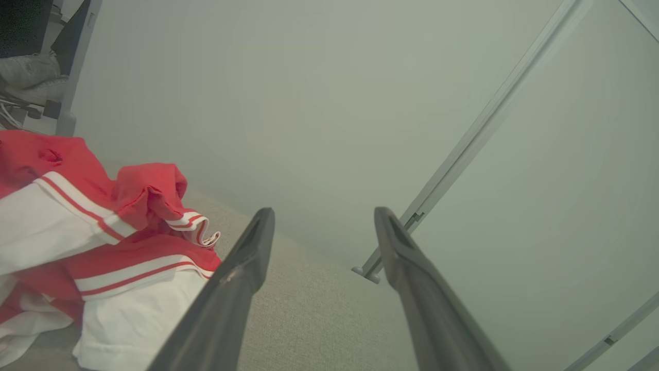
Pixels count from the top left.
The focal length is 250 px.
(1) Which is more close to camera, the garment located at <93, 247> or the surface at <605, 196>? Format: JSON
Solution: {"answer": "garment located at <93, 247>"}
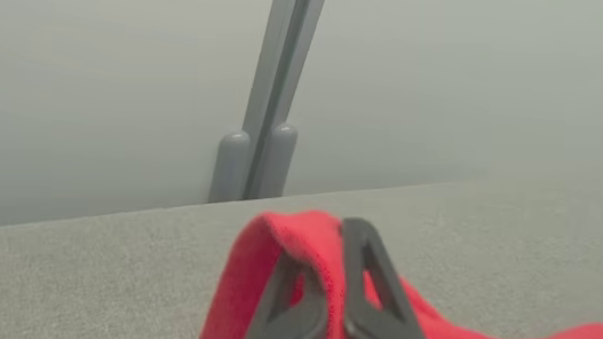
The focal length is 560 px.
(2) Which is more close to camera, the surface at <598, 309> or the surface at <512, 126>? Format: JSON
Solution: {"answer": "surface at <598, 309>"}
